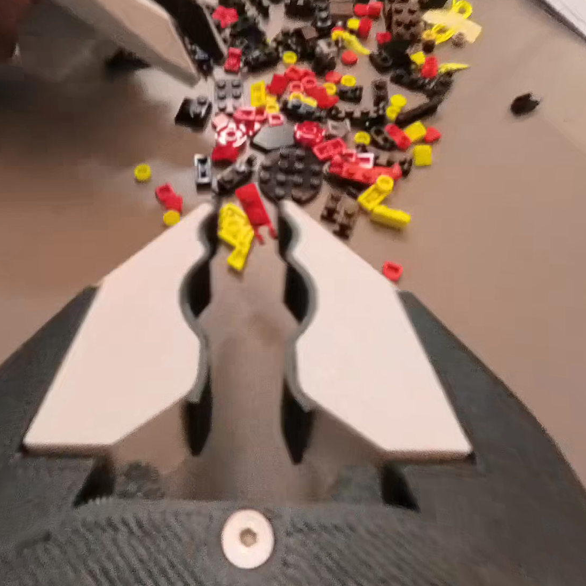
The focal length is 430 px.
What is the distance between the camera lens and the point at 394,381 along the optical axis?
78mm

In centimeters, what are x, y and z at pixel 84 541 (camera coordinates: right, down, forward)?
(-2.4, 2.8, 5.1)

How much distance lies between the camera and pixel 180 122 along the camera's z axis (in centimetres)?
21.3

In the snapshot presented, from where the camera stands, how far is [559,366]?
0.188 meters

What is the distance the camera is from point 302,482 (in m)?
0.164

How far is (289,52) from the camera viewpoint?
234 millimetres

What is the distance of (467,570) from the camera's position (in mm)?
54

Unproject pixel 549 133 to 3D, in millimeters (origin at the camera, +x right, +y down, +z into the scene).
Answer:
(133, -86, 232)

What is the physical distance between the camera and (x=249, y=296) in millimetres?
186

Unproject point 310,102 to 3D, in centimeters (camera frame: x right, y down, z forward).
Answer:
(0.9, -10.4, 22.1)

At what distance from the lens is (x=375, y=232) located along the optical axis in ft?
0.663

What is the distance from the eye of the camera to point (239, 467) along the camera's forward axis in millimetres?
163
